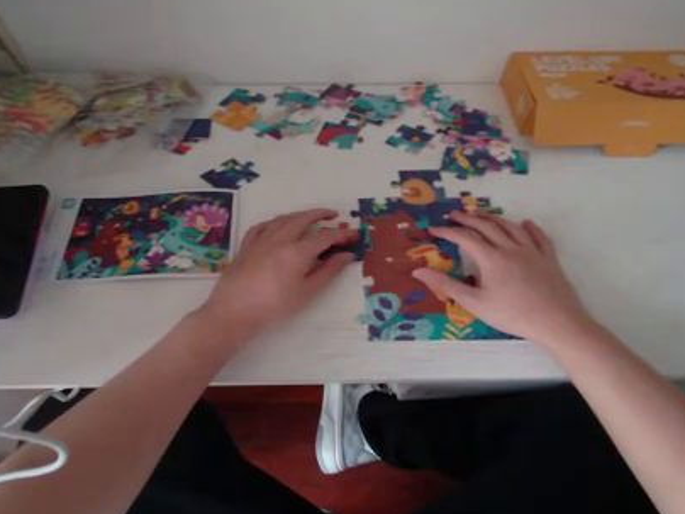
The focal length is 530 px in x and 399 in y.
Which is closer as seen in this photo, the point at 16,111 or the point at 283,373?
the point at 283,373

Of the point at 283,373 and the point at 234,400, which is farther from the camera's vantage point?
the point at 234,400

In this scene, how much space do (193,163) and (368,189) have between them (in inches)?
7.60

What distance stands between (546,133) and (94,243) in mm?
490

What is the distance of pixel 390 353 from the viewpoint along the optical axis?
17.86 inches

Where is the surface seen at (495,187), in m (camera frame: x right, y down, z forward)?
(0.159, -0.097, 0.545)

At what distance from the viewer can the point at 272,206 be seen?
529 mm

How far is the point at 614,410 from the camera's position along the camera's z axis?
38.4cm

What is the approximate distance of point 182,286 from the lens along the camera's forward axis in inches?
19.30

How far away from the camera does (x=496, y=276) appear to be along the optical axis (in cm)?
44.9

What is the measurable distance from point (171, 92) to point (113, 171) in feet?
0.458

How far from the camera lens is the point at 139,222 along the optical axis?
1.686 ft

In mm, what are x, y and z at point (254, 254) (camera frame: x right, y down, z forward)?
(-74, -5, 450)

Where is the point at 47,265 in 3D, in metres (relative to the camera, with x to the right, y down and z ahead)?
(-0.275, 0.009, 0.497)

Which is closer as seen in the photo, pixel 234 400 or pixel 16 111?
pixel 16 111

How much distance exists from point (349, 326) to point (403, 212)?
0.517ft

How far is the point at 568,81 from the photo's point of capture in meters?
0.551

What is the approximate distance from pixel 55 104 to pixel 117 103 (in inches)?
2.48

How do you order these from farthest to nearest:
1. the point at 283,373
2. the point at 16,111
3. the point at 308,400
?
the point at 308,400 → the point at 16,111 → the point at 283,373

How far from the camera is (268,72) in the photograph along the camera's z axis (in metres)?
0.627

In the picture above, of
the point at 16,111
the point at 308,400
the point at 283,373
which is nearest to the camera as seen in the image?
the point at 283,373

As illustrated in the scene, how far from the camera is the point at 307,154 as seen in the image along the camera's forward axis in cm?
56.6

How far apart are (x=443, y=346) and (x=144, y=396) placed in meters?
0.229
